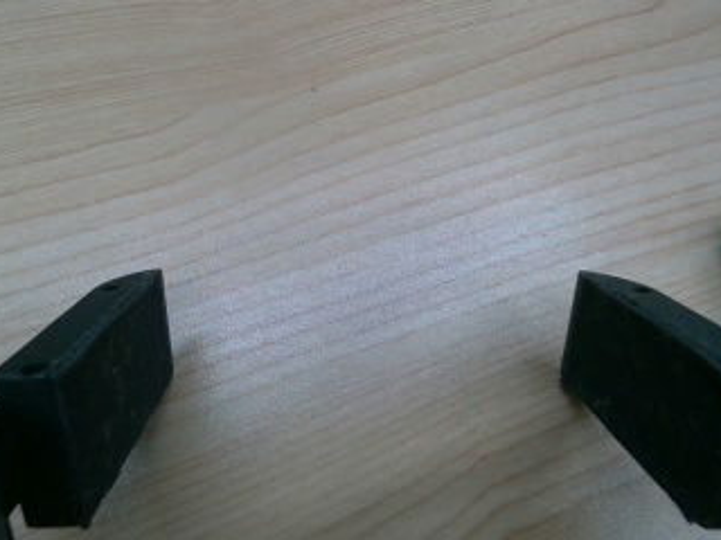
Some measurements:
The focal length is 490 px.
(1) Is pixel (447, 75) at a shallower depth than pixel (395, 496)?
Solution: no
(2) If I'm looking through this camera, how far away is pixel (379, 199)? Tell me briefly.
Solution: Close to 122 millimeters.
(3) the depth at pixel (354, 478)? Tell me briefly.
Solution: Roughly 92 millimeters.
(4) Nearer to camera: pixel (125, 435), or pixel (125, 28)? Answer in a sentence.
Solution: The closer one is pixel (125, 435).
